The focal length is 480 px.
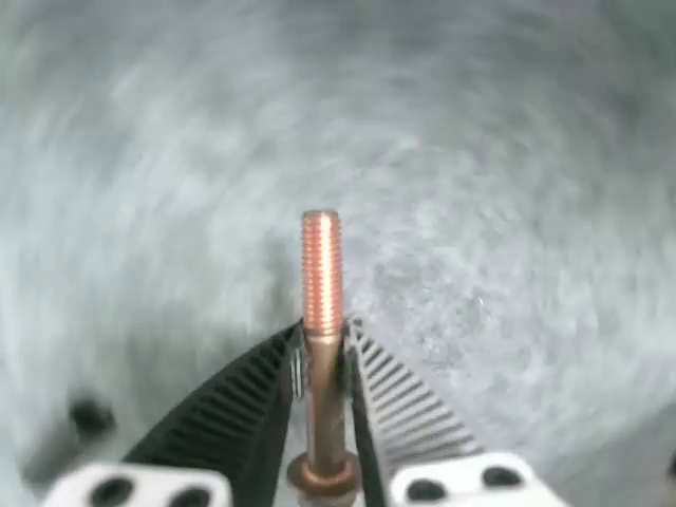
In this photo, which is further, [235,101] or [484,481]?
[235,101]

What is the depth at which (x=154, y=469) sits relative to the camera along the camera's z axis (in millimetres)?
73

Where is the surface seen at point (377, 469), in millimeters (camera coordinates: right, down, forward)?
(6, 35, 77)

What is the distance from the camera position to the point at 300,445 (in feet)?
0.571

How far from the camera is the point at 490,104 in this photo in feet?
0.430

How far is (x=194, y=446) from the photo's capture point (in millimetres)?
83

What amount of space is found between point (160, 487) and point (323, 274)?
0.060 m

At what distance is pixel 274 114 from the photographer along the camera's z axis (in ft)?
0.443

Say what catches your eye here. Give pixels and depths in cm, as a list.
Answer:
- copper bolt (322, 265): 11.8 cm

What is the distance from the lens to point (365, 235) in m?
0.146

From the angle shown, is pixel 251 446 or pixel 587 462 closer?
pixel 251 446

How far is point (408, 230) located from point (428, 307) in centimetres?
2.7

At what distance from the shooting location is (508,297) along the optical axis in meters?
0.151

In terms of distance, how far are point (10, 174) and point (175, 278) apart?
5.8 centimetres

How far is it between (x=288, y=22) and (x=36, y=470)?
0.191 m

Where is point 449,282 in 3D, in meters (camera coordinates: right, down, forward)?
(0.035, 0.009, 0.150)

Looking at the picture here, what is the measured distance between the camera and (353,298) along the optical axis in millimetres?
154

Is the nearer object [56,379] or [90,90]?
[90,90]
